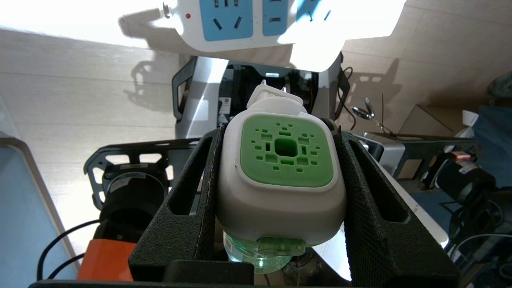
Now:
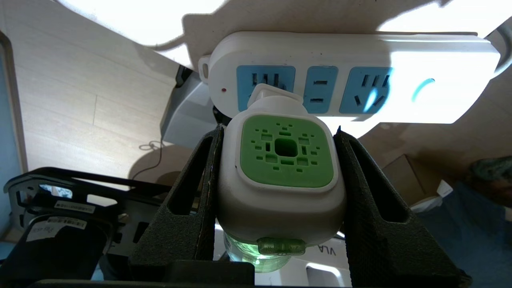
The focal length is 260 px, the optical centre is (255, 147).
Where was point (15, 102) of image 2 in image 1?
[49, 198]
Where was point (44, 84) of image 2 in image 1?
[68, 172]
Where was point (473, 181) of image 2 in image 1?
[498, 103]
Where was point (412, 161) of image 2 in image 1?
[427, 108]
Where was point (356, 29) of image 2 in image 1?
out of view
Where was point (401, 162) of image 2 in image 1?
[417, 112]
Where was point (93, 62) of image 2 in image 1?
[103, 134]
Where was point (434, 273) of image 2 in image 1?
on the gripper
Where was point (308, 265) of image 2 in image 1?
hidden
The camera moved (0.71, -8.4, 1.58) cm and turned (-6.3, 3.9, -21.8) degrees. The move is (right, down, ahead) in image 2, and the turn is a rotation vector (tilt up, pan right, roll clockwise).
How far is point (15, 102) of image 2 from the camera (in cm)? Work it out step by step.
Same point in image 1: (49, 198)
Lens distortion: small
Corrected for the turn = (49, 198) rotated by (6.3, -3.9, 21.8) degrees = (19, 84)
Disparity in y = 84 - 102 = -18 px
Pixels from centre = 84 - 147 = -63 px
Depth = (focal length * move down - pixels from centre * move ahead) / disparity = (260 * (-8.4) - (-63) * 1.58) / (-18) = (-2184 - (-99.54)) / (-18) = -2084.46 / (-18) = 115.8 cm
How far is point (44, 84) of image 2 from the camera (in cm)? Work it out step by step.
Same point in image 1: (68, 172)
Lens distortion: small
Corrected for the turn = (68, 172) rotated by (6.3, -3.9, 21.8) degrees = (48, 65)
Disparity in y = 65 - 84 = -19 px
Pixels from centre = 65 - 147 = -82 px
Depth = (focal length * move down - pixels from centre * move ahead) / disparity = (260 * (-8.4) - (-82) * 1.58) / (-19) = (-2184 - (-129.56)) / (-19) = -2054.44 / (-19) = 108.1 cm
